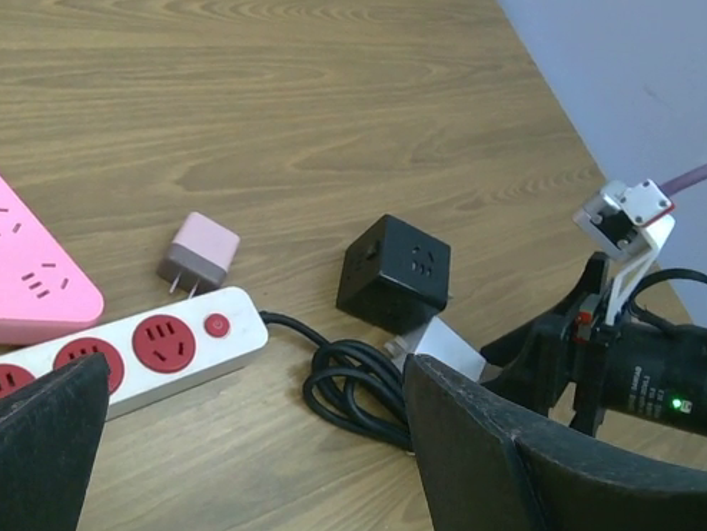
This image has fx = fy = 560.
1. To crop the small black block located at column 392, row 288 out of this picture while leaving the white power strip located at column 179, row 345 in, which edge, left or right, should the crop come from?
right
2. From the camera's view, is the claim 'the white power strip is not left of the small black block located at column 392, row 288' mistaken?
yes
